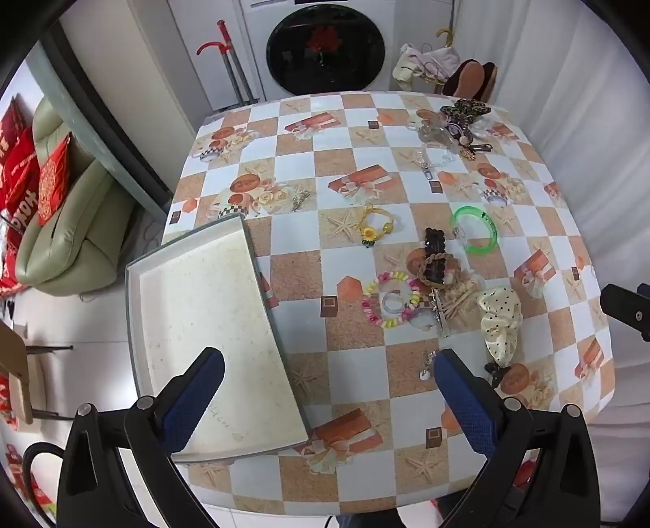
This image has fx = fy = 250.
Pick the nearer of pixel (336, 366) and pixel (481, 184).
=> pixel (336, 366)
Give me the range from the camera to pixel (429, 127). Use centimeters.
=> 37.3 centimeters
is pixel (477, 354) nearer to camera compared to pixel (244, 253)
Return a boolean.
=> true
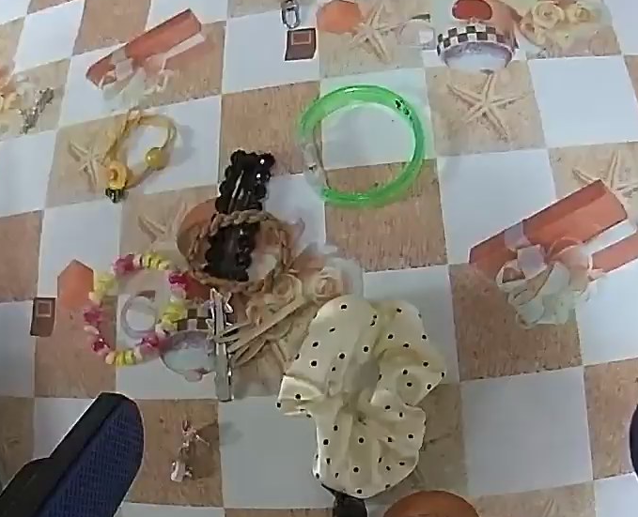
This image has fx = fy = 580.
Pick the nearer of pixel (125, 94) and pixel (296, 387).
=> pixel (296, 387)
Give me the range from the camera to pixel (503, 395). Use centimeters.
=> 28.5 centimeters
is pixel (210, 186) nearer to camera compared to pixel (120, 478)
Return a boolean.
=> false
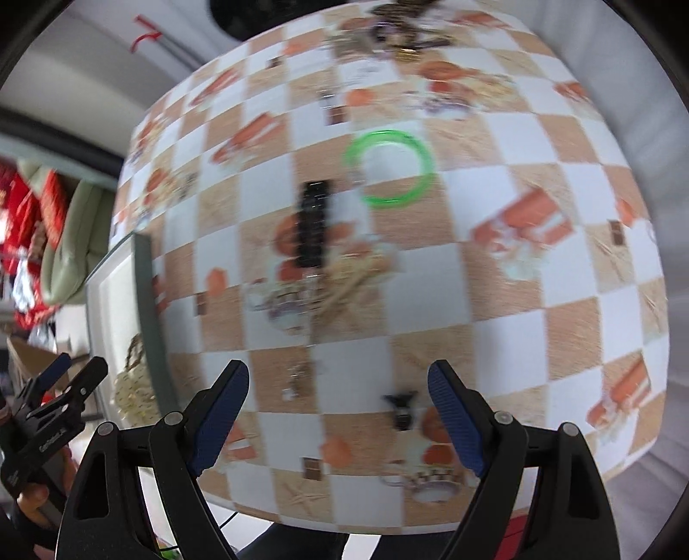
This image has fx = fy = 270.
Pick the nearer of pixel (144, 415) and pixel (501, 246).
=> pixel (501, 246)
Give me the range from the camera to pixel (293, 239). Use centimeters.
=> 23.2 centimeters
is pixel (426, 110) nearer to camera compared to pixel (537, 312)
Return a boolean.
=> false
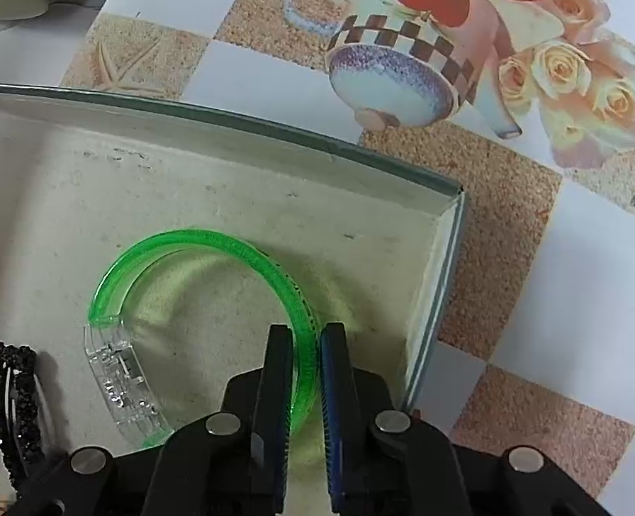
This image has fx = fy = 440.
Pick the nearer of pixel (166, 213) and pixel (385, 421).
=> pixel (385, 421)
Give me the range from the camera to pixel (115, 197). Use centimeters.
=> 14.3 centimeters
